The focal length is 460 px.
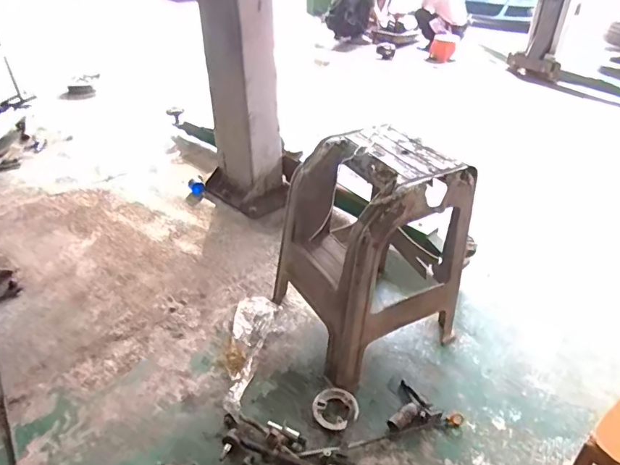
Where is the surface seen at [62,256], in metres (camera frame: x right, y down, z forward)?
(-0.954, 0.091, 1.822)

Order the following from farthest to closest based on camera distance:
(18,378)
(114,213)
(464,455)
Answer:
(114,213) → (18,378) → (464,455)

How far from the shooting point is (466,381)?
4.468 feet

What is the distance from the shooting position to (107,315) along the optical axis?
5.047 feet

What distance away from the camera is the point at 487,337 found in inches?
58.96

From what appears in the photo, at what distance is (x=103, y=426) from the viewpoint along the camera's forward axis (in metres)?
1.221

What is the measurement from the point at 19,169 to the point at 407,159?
2.049 m

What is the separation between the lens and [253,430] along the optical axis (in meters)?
1.197

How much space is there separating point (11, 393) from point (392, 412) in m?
1.037

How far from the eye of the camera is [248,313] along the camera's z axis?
5.087ft

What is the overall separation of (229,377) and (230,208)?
96.9 centimetres

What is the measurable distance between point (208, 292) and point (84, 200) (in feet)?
3.132

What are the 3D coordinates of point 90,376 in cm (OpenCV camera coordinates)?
(-63.6, 41.9, 136.7)

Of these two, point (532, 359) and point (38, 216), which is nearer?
point (532, 359)

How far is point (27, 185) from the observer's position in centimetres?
227.4

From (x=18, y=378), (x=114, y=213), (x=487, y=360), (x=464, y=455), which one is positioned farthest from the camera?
(x=114, y=213)

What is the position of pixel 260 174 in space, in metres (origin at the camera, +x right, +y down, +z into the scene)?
(-0.223, -0.265, 2.090)

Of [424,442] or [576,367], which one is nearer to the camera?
[424,442]

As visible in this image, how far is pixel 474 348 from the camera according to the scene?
1.464m

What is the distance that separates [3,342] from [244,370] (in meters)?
0.725

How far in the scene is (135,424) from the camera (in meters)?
1.246

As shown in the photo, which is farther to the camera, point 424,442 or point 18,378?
point 18,378

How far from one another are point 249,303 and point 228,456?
554mm
